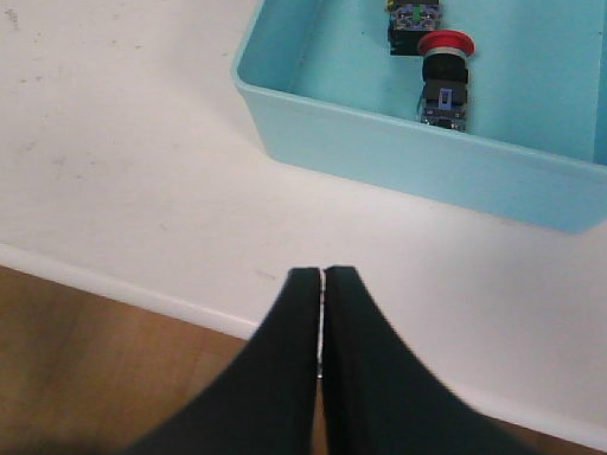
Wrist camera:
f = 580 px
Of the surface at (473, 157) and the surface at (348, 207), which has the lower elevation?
The surface at (348, 207) is lower.
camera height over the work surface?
It's 371 millimeters up.
